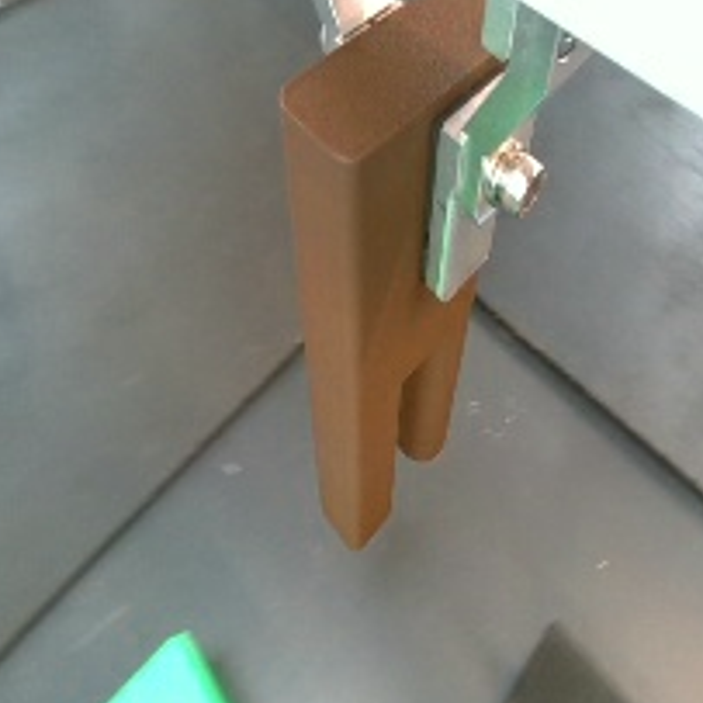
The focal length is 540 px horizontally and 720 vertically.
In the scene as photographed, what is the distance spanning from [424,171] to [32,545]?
283 millimetres

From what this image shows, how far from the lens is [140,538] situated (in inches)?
13.15

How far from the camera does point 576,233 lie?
35.0cm

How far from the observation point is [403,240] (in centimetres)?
14.4

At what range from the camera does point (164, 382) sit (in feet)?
1.107

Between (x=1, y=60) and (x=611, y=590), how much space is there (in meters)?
0.397

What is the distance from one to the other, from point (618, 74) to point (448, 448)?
21.2 centimetres

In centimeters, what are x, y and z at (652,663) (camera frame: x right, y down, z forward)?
(16.2, 12.6, 28.5)

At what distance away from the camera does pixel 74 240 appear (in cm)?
31.0

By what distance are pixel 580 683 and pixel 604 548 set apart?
7.8cm

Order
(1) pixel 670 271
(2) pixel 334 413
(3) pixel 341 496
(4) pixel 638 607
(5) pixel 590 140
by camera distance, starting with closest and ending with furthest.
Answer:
(2) pixel 334 413, (3) pixel 341 496, (4) pixel 638 607, (1) pixel 670 271, (5) pixel 590 140

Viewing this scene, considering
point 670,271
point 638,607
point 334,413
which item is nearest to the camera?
point 334,413

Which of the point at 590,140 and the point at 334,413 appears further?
the point at 590,140

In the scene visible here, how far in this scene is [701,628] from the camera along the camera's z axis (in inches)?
11.45

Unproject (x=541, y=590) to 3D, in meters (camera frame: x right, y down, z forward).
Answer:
(0.109, 0.102, 0.306)

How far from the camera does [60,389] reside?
31.0 cm

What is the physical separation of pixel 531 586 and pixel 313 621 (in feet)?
0.409

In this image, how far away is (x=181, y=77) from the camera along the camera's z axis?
33.4cm

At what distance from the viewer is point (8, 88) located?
29.1 centimetres

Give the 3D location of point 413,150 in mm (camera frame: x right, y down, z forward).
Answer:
(15, -36, 127)

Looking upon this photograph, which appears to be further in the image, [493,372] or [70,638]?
[493,372]

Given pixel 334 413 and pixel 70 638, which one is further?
pixel 70 638

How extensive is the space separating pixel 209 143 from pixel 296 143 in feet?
0.801
